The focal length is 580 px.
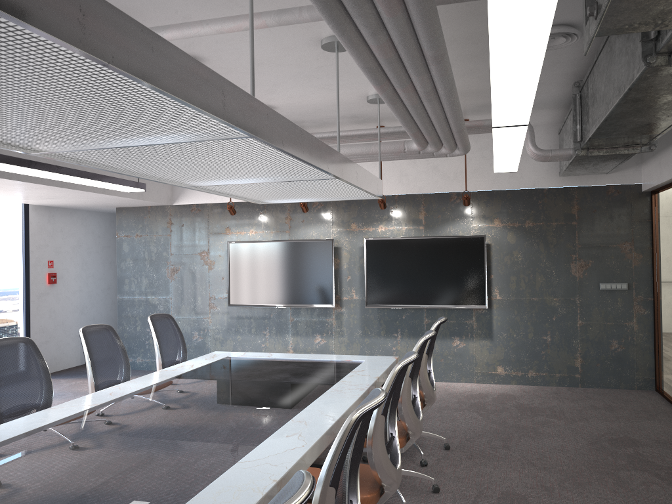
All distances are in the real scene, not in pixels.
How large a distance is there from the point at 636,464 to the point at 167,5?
4884 millimetres

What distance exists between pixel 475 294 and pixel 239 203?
3.63 m

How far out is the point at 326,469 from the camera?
204 cm

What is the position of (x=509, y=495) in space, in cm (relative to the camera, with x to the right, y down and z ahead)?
(122, 171, 409)

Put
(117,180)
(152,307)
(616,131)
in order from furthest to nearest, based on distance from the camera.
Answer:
(152,307) → (117,180) → (616,131)

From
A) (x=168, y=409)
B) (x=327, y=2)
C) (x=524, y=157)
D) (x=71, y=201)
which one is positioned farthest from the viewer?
(x=71, y=201)

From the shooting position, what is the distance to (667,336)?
6.64m

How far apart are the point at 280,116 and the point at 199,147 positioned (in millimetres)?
485

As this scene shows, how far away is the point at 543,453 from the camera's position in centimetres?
494

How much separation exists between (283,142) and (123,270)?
667 cm

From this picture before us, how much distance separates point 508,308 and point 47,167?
5578 millimetres

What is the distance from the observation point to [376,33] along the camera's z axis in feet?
9.52

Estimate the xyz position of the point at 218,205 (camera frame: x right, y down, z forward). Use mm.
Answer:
(-1758, -700, 8687)

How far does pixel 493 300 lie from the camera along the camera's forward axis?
7.62 meters

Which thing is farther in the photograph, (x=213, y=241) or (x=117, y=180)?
(x=213, y=241)

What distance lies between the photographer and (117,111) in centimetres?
243

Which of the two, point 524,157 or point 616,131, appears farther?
point 524,157

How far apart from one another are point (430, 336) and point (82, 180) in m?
3.57

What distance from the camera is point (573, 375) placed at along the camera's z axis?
24.2ft

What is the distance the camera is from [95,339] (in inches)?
186

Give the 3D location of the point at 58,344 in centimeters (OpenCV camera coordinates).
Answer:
(-433, 144, 909)

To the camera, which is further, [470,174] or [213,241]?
[213,241]

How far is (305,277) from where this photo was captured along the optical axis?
818 centimetres
